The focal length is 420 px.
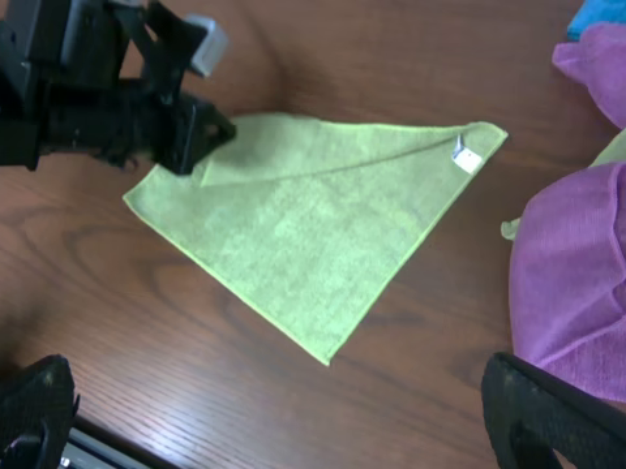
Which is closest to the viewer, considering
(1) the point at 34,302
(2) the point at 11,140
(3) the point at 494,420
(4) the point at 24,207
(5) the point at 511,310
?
(3) the point at 494,420

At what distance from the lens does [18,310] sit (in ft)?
1.493

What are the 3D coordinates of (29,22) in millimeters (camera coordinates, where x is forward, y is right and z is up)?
(233, -168, 126)

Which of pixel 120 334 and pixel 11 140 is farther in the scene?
pixel 120 334

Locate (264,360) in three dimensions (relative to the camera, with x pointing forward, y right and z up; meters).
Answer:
(0.408, -0.048, -0.122)

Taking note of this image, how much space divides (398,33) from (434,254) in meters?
0.289

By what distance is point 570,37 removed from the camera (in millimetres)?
495

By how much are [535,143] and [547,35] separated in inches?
5.71

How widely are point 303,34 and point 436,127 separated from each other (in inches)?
8.55

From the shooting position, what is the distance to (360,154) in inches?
18.69

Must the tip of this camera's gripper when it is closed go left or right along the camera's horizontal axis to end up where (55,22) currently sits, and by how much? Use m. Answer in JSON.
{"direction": "left", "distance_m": 0.146}

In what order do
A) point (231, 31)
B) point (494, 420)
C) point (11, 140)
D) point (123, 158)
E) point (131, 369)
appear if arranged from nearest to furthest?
1. point (494, 420)
2. point (11, 140)
3. point (123, 158)
4. point (131, 369)
5. point (231, 31)

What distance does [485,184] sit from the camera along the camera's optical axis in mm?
448

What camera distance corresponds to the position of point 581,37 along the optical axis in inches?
18.23

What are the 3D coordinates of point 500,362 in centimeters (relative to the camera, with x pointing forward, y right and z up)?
(9.3, 3.9, -2.7)

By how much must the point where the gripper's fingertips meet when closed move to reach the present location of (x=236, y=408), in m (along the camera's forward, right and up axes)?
(0.300, -0.063, -0.130)

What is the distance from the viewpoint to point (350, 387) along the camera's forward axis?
1.283ft

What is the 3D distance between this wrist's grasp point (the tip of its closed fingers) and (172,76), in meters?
0.311

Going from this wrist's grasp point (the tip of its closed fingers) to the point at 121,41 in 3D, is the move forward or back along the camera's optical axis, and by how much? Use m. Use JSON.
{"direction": "forward", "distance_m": 0.177}

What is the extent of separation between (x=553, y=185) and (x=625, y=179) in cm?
4.8

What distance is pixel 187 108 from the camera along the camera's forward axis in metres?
0.342

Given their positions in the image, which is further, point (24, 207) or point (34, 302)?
point (24, 207)

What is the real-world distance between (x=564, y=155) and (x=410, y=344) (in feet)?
0.815

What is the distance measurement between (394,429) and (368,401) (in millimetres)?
30

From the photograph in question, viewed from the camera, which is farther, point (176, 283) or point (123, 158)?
point (176, 283)

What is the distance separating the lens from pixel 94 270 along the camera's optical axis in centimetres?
46.3

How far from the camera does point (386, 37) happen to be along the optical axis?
1.744 feet
